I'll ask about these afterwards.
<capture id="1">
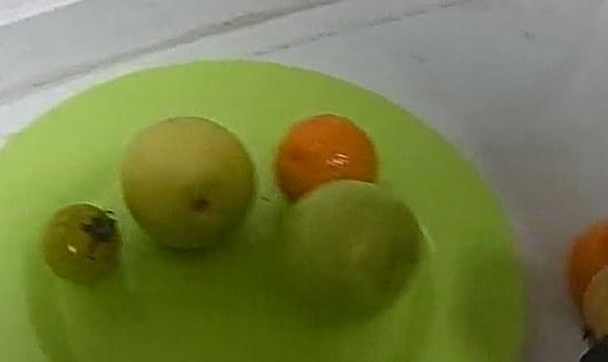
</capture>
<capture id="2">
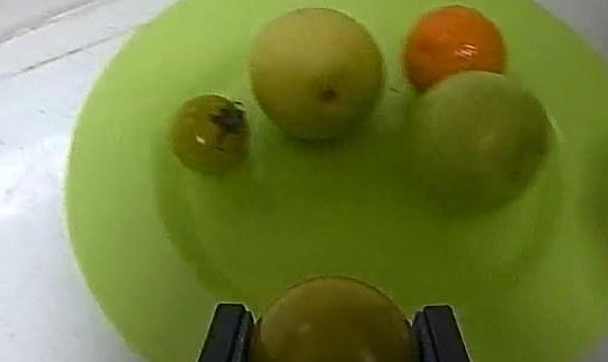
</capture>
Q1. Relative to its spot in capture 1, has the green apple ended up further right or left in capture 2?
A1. right

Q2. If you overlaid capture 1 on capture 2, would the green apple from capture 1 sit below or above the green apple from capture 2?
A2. below

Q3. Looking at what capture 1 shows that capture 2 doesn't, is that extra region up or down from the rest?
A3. up

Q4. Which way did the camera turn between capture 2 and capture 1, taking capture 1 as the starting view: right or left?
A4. left

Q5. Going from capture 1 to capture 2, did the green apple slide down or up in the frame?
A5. up

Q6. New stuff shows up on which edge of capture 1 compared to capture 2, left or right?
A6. right

